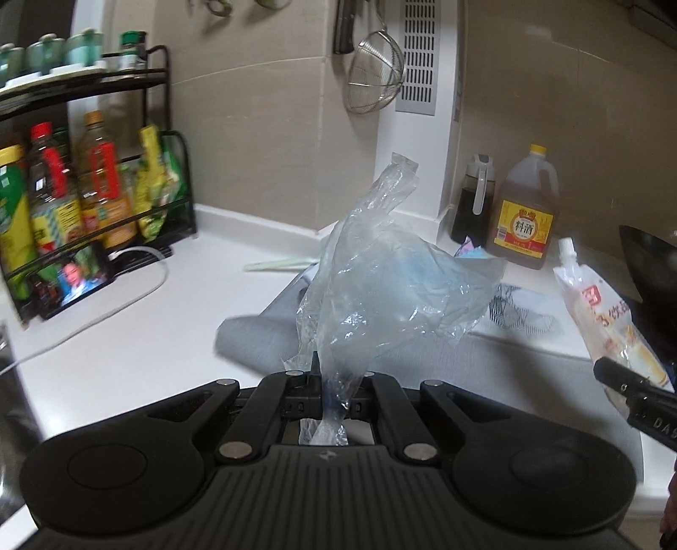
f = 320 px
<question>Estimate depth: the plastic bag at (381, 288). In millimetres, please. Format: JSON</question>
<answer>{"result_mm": 143}</answer>
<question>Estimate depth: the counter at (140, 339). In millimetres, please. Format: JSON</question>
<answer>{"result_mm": 345}</answer>
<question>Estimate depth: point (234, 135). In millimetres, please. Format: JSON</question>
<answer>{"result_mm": 499}</answer>
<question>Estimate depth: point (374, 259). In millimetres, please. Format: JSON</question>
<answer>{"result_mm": 149}</answer>
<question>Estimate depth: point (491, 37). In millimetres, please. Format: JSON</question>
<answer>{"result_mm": 489}</answer>
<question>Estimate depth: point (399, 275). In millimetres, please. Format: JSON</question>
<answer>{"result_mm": 147}</answer>
